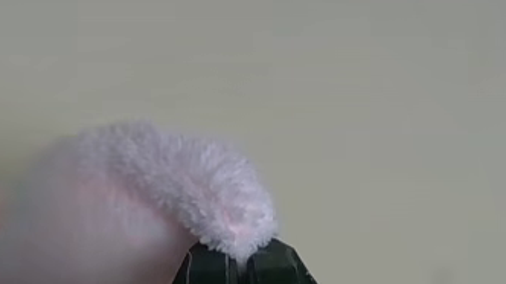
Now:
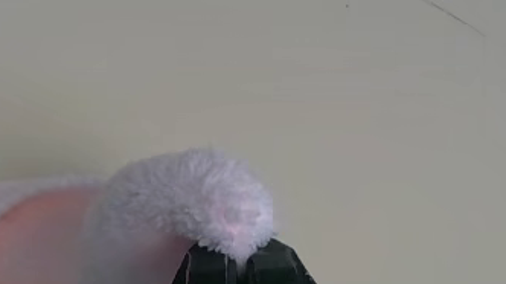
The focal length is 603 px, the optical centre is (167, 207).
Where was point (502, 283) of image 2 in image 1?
[465, 218]
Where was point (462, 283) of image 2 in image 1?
[425, 221]
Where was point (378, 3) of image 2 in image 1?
out of view
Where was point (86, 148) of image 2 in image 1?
[25, 111]
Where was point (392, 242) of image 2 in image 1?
[352, 185]
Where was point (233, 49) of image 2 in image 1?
out of view
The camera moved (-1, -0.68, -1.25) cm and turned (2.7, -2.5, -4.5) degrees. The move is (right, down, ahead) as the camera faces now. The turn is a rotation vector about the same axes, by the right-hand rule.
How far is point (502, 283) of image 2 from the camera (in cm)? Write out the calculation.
In image 1: (465, 218)
Lens distortion: small
Corrected for the turn = (465, 218) rotated by (-2.7, 2.5, 4.5) degrees = (496, 272)
Disparity in y = 272 − 283 = -11 px
Pixels from centre = 272 − 207 = 65 px
Depth = (focal length × move down − pixels from centre × move ahead) ÷ disparity = (603 × (-0.68) − 65 × (-1.25)) ÷ (-11) = (-410.04 − (-81.25)) ÷ (-11) = -328.79 ÷ (-11) = 29.9 cm
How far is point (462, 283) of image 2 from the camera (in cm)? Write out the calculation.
In image 1: (425, 221)
Lens distortion: small
Corrected for the turn = (425, 221) rotated by (-2.7, 2.5, 4.5) degrees = (454, 272)
Disparity in y = 272 − 283 = -11 px
Pixels from centre = 272 − 207 = 65 px
Depth = (focal length × move down − pixels from centre × move ahead) ÷ disparity = (603 × (-0.68) − 65 × (-1.25)) ÷ (-11) = (-410.04 − (-81.25)) ÷ (-11) = -328.79 ÷ (-11) = 29.9 cm
